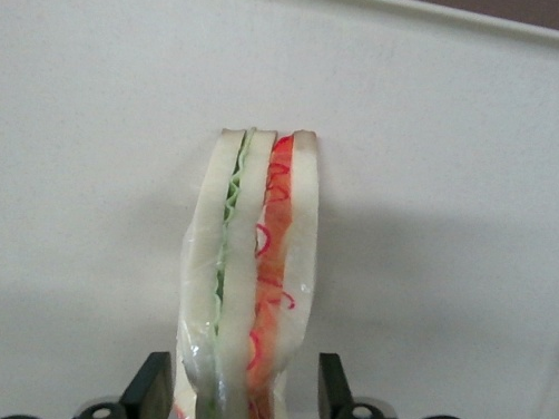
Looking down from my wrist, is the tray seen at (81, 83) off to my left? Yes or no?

Yes.

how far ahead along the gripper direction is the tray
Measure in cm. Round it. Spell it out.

Six centimetres.

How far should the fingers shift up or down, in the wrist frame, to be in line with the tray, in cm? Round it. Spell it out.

Eleven centimetres up.

